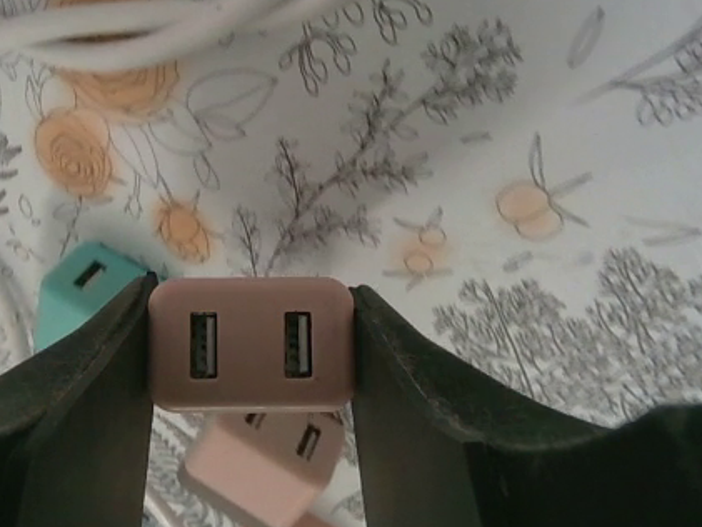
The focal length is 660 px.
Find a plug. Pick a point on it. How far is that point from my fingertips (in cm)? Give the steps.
Where the fingertips would meet: pixel (255, 297), depth ≈ 14.9 cm
Plug: pixel (247, 344), depth ≈ 12.2 cm
Forward = object depth − fingertip depth = 12.2 − 14.9 = -2.7 cm
Right of the fingertips ≈ -0.1 cm
Down from the fingertips ≈ 0.5 cm
Straight-line distance = √(forward² + right² + down²) = √((-2.7)² + (-0.1)² + 0.5²) = 2.7 cm
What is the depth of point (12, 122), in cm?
19.3
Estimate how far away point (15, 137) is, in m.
0.196
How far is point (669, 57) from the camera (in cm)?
11.3
